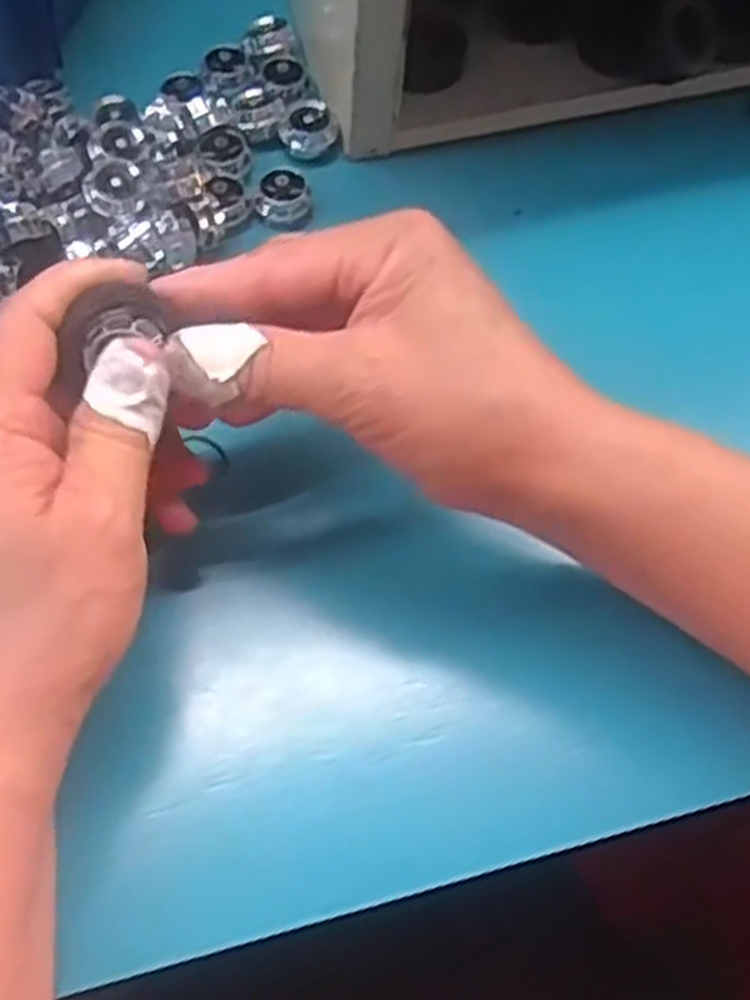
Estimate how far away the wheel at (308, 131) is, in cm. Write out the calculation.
Edge pixels: (294, 104), (321, 157)
Actual size ≈ 2.6 cm
Size in the image = √((321 − 294)² + (157 − 104)²) = 59 px
Focal length ≈ 980 px
Depth = focal length × actual size ÷ size in the image = 980 × 2.6 ÷ 59 = 43.2 cm
